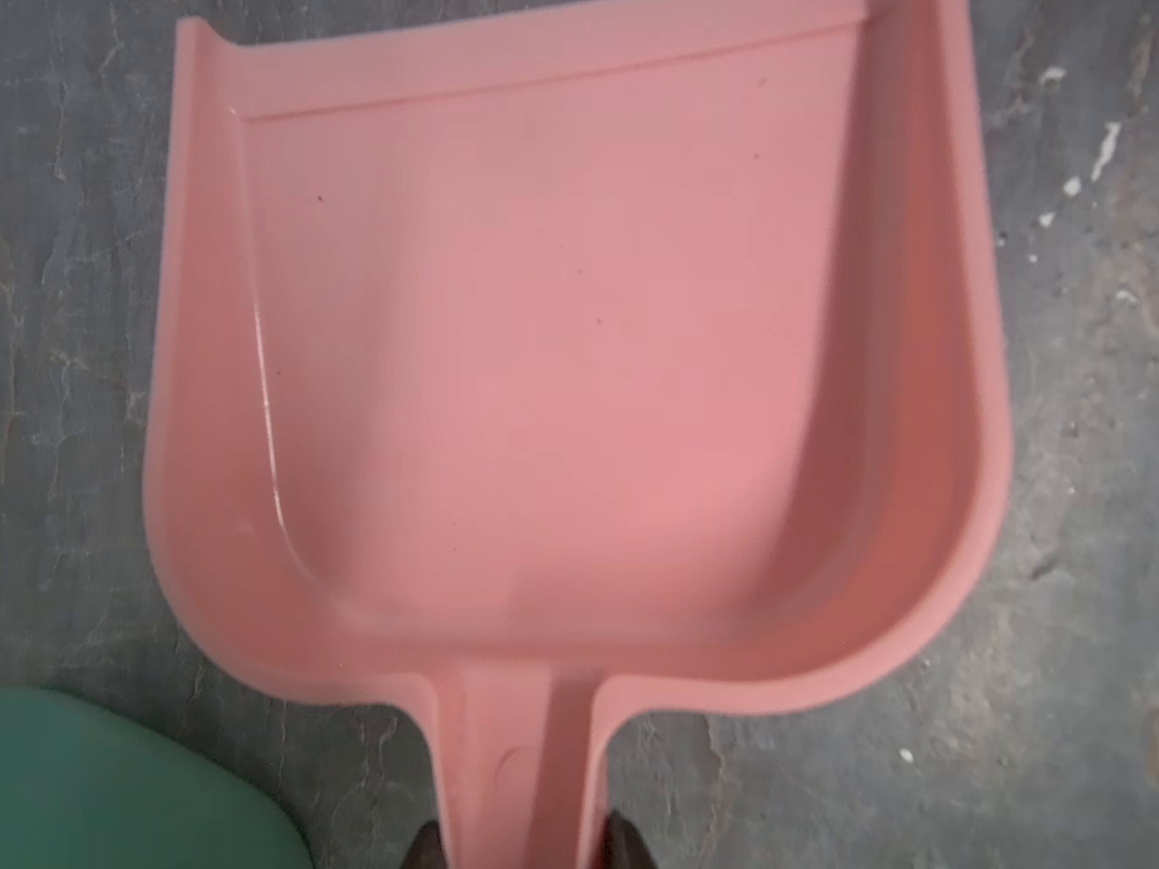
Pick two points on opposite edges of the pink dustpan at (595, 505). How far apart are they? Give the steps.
Physical size ≈ 13.5 cm
Endpoints: (151, 547), (1009, 467)
Size in the image = √((1009 - 151)² + (547 - 467)²) = 862 px
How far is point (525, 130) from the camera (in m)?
0.12
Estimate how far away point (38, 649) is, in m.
0.26
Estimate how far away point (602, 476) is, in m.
0.12
